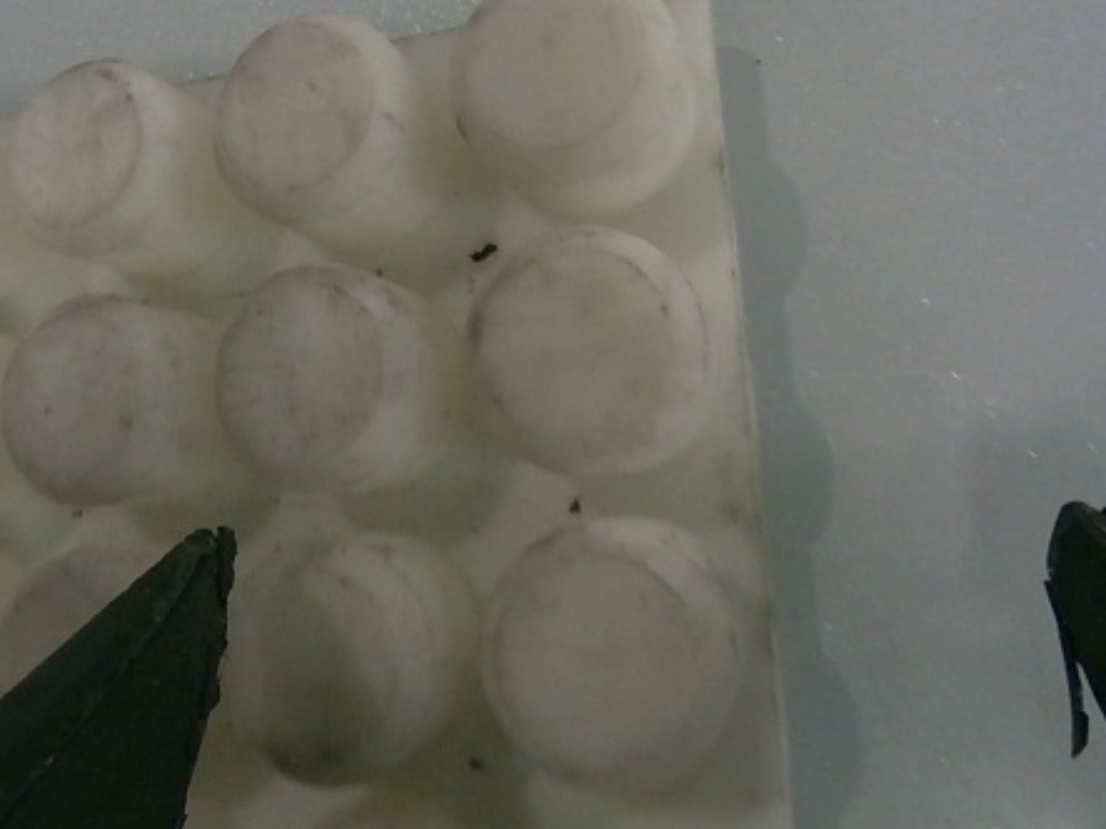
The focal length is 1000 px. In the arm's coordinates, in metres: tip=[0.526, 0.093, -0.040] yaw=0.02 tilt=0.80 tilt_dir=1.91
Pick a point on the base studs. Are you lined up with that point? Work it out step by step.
Base studs: at (315, 380)
Where the gripper would land, going straight down: (592, 537)
Offset right in the picture ≈ -0.032 m
Offset up in the picture ≈ 0.017 m
Picture right, in the arm's axes = (cos(yaw), sin(yaw)) = (cos(0.02), sin(0.02)) = (1.000, 0.020)
Picture up, in the arm's axes = (-sin(yaw), cos(yaw)) = (-0.020, 1.000)
Move = offset right × picture right + offset up × picture up = -0.032 × (1.000, 0.020) + 0.017 × (-0.020, 1.000) = (-0.032, 0.016) m
New position = tip + move = (0.526, 0.093) + (-0.032, 0.016) = (0.494, 0.109) m
Distance to move = √((-0.032)² + 0.016²) = 0.036 m
Lined up (within 0.02 m)? 0.036 ≥ 0.02, so no
